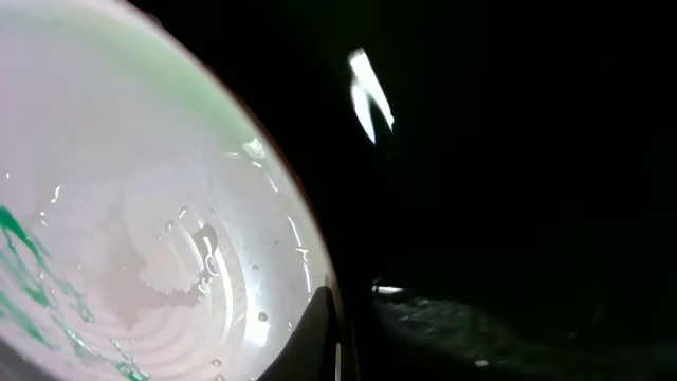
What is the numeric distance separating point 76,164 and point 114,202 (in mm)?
18

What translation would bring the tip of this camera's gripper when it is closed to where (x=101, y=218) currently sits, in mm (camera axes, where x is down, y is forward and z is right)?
(-24, 33, -88)

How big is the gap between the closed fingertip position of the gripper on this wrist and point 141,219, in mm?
80

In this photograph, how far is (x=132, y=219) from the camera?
125 mm

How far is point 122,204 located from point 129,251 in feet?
0.066

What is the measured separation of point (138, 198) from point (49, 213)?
0.142ft

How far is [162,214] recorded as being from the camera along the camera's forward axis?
121 millimetres

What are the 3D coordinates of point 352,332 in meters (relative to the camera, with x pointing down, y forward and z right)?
(0.030, 0.071, 0.004)

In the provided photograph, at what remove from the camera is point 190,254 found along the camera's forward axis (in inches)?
4.92

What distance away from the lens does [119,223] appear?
127mm

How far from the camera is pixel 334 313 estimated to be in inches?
3.04

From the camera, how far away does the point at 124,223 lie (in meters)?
0.127

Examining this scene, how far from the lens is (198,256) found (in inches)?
4.91

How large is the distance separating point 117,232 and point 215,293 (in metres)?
0.044

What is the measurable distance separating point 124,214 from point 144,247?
0.014 metres

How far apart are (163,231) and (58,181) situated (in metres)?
0.043

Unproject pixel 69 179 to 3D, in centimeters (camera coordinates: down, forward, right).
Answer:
(-0.4, 12.4, -9.7)

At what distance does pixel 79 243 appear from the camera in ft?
0.445

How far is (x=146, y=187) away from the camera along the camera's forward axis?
0.118 metres

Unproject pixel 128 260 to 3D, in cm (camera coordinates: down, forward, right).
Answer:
(2.8, 13.3, -8.1)
